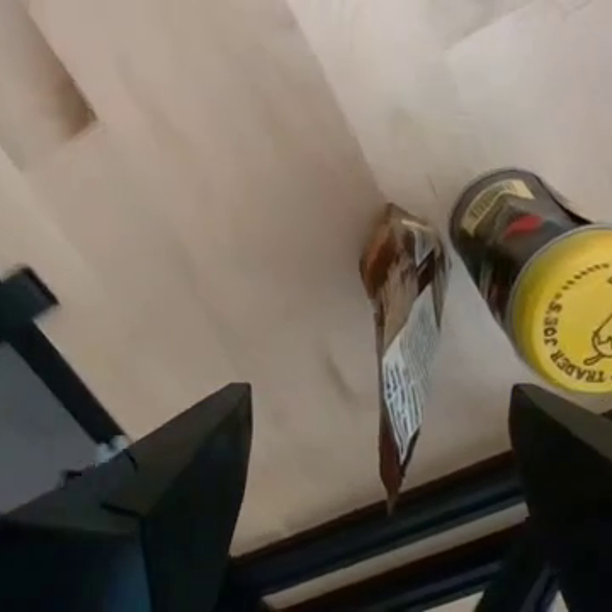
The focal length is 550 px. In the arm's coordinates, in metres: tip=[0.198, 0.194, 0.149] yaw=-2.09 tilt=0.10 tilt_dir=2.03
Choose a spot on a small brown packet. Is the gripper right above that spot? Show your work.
Small brown packet: pixel (403, 262)
Where the gripper would land: (376, 203)
Offset right in the image ≈ 0.009 m
Offset up in the image ≈ -0.006 m
Image right, in the arm's axes = (cos(yaw), sin(yaw)) = (cos(-2.09), sin(-2.09)) = (-0.496, -0.868)
Image up, in the arm's axes = (-sin(yaw), cos(yaw)) = (0.868, -0.496)
Move = offset right * image right + offset up * image up = 0.009 * (-0.496, -0.868) + (-0.006) * (0.868, -0.496) = (-0.010, -0.005) m
New position = tip + move = (0.198, 0.194) + (-0.010, -0.005) = (0.188, 0.189) m
Distance to move = sqrt((-0.010)^2 + (-0.005)^2) = 0.011 m
Lined up (within 0.02 m)? 0.011 < 0.02, so yes
